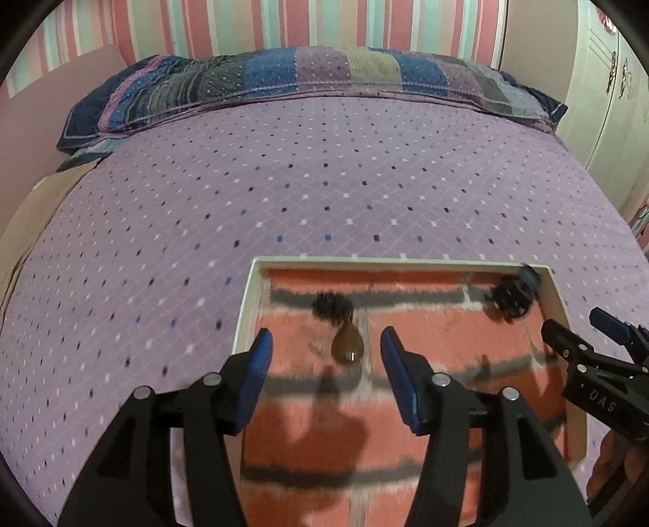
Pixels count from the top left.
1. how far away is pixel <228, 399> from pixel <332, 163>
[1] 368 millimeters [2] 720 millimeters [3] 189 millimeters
[1] 368 millimeters
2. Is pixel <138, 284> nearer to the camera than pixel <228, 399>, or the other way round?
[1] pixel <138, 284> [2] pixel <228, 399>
[2] pixel <228, 399>
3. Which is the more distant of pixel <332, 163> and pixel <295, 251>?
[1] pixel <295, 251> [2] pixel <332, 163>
[2] pixel <332, 163>
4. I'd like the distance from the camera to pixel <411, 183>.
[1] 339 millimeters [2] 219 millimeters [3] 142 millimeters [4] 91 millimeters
[1] 339 millimeters
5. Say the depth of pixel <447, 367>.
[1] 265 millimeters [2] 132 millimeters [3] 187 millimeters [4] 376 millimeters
[3] 187 millimeters
